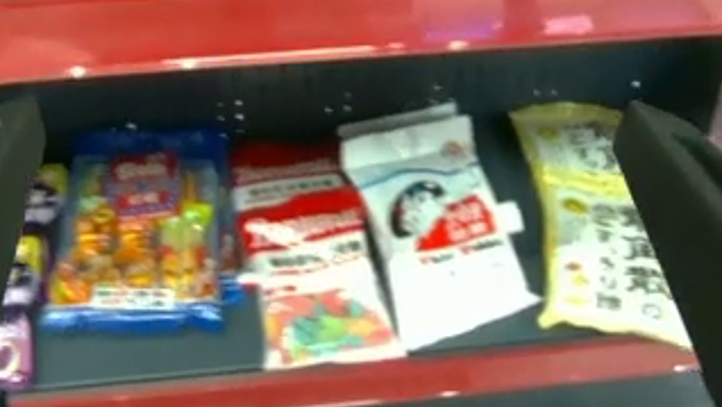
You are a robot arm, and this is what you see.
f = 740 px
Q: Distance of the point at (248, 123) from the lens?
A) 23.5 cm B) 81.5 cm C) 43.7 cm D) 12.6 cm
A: B)
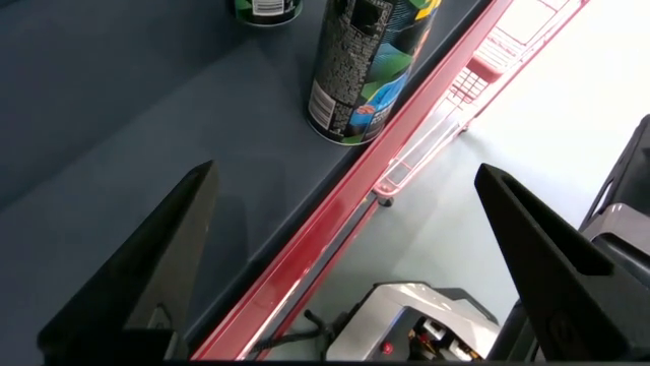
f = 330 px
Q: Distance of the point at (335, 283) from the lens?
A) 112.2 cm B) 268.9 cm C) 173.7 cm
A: A)
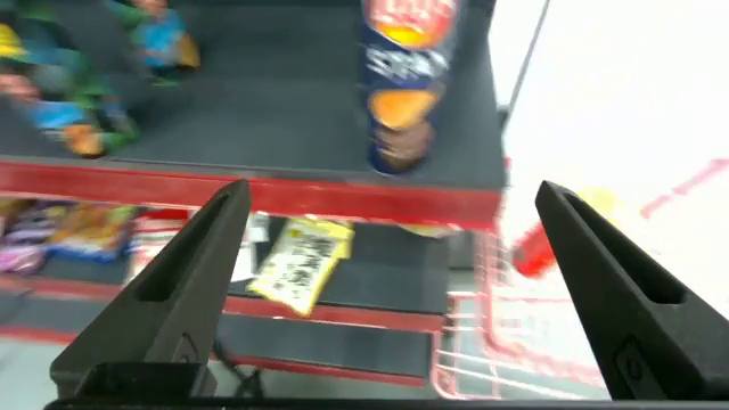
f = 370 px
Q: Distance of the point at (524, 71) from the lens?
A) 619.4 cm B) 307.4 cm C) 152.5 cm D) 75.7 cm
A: D)
